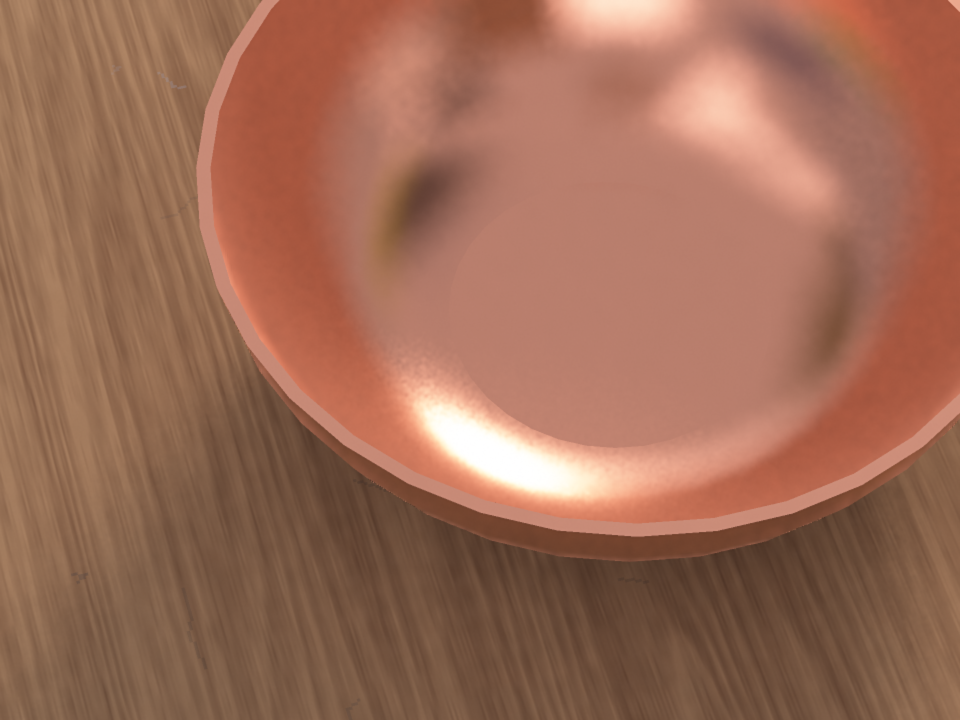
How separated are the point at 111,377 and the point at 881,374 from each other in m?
0.17

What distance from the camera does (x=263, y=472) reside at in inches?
28.27

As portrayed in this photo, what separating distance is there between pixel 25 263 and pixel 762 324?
6.60 inches

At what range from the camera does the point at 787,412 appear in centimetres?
72.2

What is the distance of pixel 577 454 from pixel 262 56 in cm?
11.1

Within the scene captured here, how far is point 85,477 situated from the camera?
71.6cm

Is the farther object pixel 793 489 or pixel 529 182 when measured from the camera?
pixel 529 182

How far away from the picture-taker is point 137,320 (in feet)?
2.43

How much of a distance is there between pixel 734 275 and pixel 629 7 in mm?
69

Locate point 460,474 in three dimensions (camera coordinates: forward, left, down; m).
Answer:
(0.704, 0.004, 0.025)

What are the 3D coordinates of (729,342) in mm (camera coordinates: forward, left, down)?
(734, -56, -4)

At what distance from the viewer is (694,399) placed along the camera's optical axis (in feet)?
2.38

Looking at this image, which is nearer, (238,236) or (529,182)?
(238,236)

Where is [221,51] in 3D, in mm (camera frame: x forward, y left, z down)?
(783, 62, -74)

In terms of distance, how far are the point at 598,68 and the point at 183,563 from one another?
0.16 m

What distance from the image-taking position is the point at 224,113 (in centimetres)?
70.4

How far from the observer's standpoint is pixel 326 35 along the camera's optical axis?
2.416ft

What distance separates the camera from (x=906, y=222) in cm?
73.5

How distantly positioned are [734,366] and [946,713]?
94 millimetres

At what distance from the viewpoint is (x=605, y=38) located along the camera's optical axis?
76.3 cm
